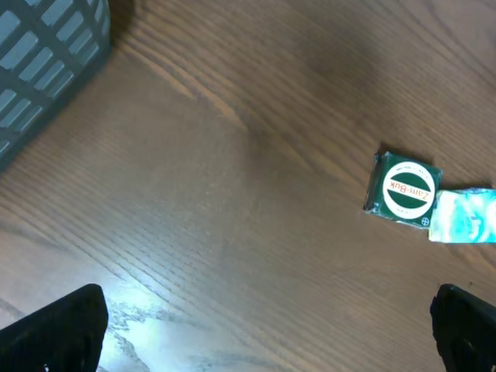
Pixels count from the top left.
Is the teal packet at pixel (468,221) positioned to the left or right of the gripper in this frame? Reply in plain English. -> Relative to the gripper, the teal packet at pixel (468,221) is on the right.
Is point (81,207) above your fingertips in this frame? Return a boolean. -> True.
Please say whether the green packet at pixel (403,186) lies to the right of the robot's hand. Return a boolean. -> true
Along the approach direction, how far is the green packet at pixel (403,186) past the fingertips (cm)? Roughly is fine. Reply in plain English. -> Ignoring sideways offset, the green packet at pixel (403,186) is ahead of the fingertips along the approach axis by 23 centimetres.
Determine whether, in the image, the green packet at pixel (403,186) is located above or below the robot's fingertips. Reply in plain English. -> In the image, the green packet at pixel (403,186) is above the robot's fingertips.
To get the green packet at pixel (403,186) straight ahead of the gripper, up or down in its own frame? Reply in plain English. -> For pointing at the green packet at pixel (403,186), the required vertical shift in the tool frame is down.
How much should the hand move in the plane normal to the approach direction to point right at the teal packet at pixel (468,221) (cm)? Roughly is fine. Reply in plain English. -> Aligning the claw with the teal packet at pixel (468,221) in the gripper's own frame takes 20 centimetres right and 11 centimetres down.
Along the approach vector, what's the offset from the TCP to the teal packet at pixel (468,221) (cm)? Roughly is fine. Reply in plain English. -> In the pointing direction, the distance still to close between the jaws and the teal packet at pixel (468,221) is 21 centimetres.
